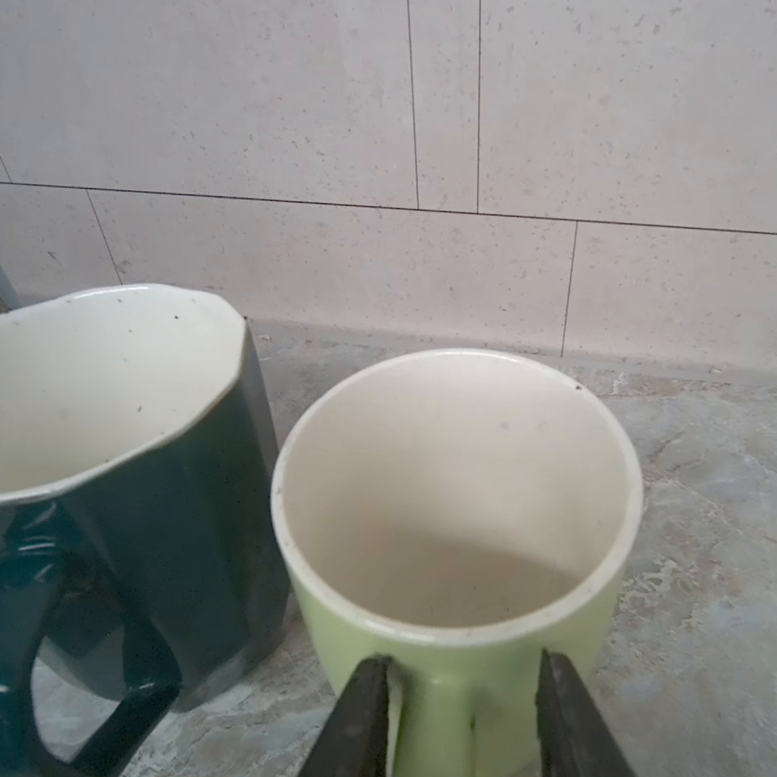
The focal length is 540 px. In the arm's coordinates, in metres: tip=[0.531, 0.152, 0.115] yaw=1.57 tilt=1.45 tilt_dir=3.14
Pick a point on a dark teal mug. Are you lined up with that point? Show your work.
Dark teal mug: pixel (108, 401)
Where the gripper would land, going straight down: (455, 689)
Gap right in the image ≈ -0.108 m
Gap up in the image ≈ 0.087 m
Image right, in the arm's axes = (cos(yaw), sin(yaw)) = (cos(1.57), sin(1.57)) = (0.001, 1.000)
Image up, in the arm's axes = (-sin(yaw), cos(yaw)) = (-1.000, 0.001)
Move = gap right × image right + gap up × image up = -0.108 × (0.001, 1.000) + 0.087 × (-1.000, 0.001) = (-0.087, -0.108) m
New position = tip + move = (0.531, 0.152) + (-0.087, -0.108) = (0.444, 0.044) m
Distance to move = √((-0.087)² + (-0.108)²) = 0.139 m
Lined up (within 0.02 m)? 0.139 ≥ 0.02, so no
